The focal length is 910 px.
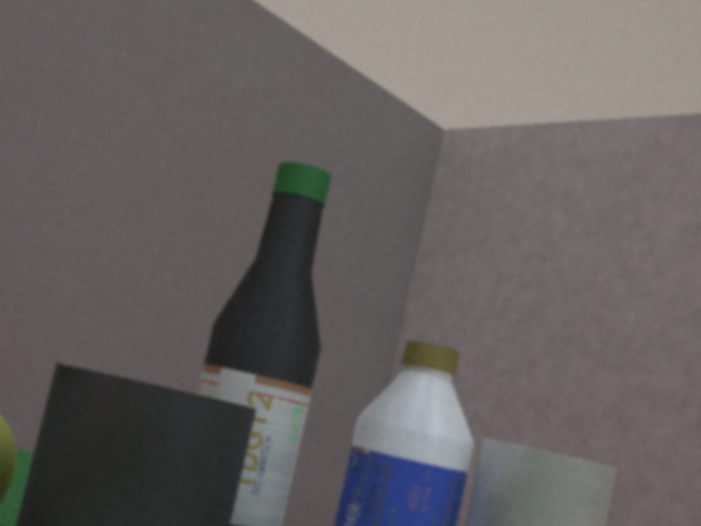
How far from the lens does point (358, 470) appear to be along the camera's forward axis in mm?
470

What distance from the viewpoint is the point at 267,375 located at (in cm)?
45.6

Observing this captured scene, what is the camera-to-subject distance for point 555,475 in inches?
17.61

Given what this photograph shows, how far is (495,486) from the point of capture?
45.8 cm

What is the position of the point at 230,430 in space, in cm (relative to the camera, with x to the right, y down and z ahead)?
(-4.8, 6.8, 35.9)

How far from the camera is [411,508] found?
45.4cm

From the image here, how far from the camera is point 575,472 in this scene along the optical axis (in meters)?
0.448

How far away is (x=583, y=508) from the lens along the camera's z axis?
44.8 centimetres

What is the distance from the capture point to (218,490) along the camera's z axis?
35.6 centimetres
